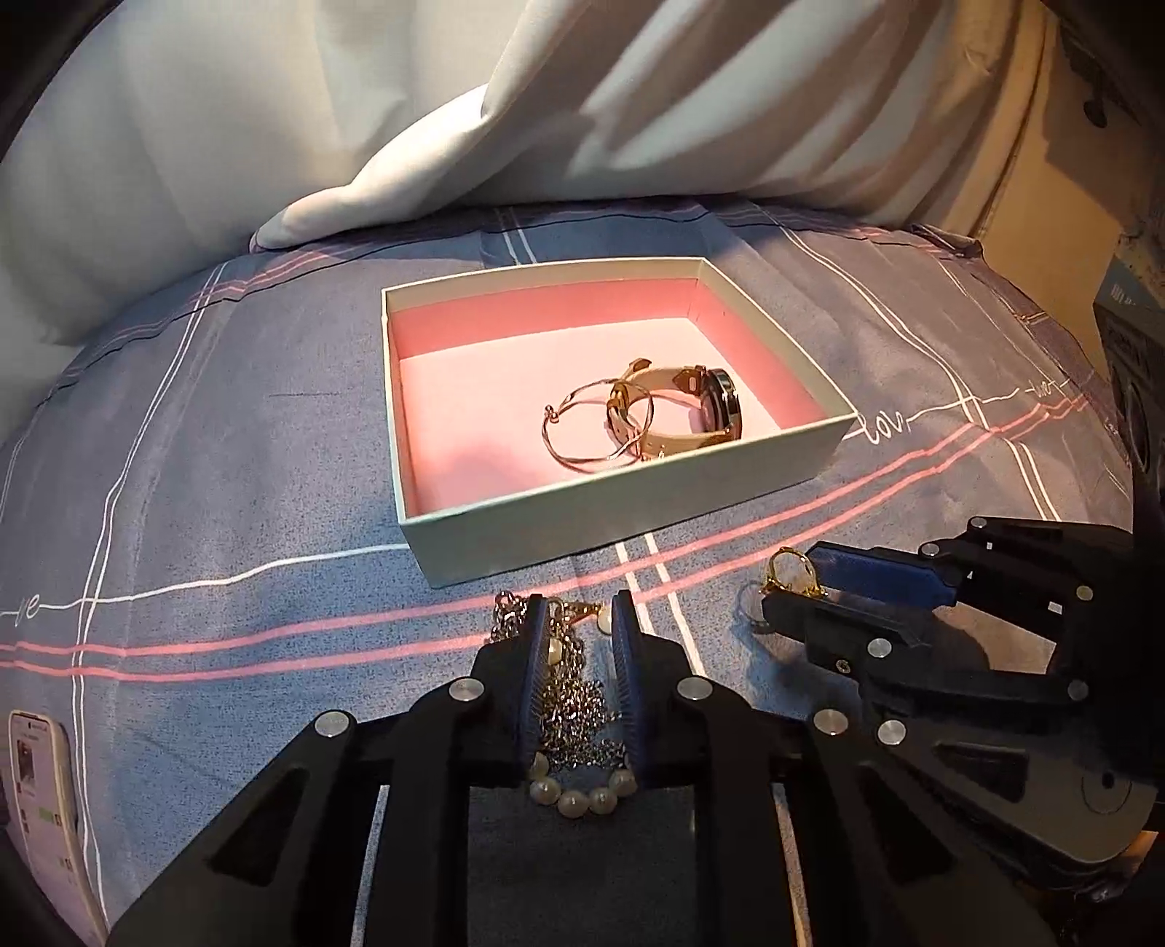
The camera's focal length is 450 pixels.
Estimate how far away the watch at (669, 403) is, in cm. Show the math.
Actual size ≈ 6.1 cm
Endpoints: (607, 418), (735, 388)
Size in pixels = √((735 - 607)² + (418 - 388)²) = 131 px
Depth = focal length × actual size / size in pixels = 450 × 6.1 / 131 = 21.0 cm
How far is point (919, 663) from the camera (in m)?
0.082
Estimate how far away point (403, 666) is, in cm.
14.2
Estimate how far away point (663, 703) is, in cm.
7.8
